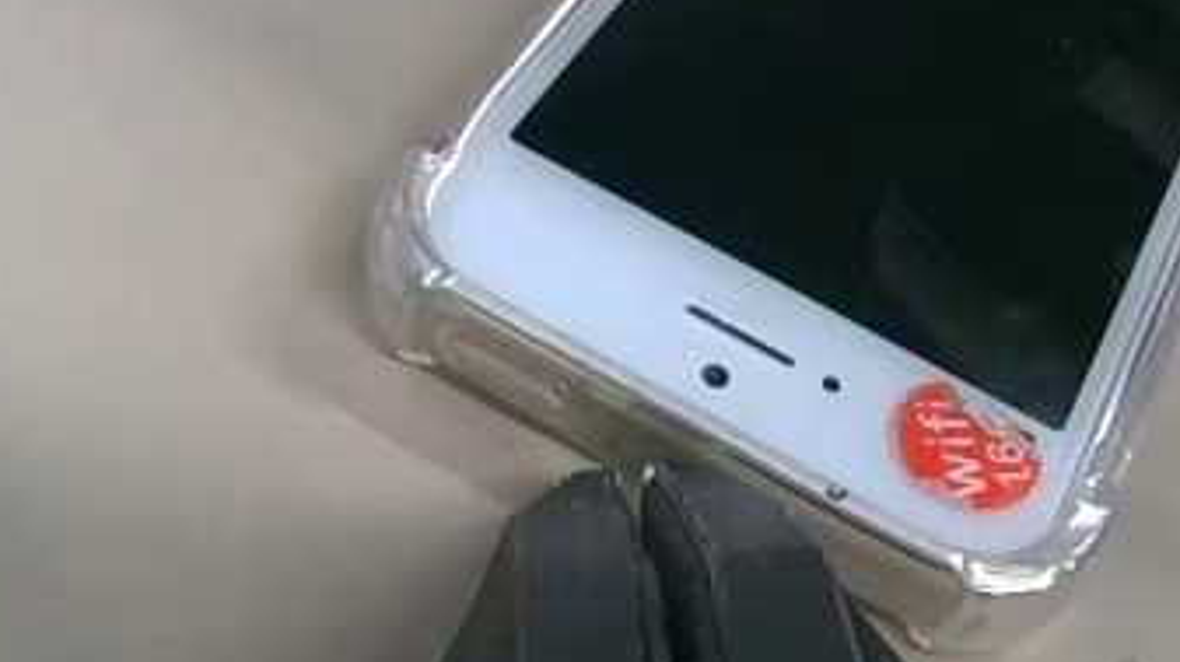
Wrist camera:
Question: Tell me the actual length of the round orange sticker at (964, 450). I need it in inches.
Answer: ~0.5 in

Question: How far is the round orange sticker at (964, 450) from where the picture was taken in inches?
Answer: ~4.2 in

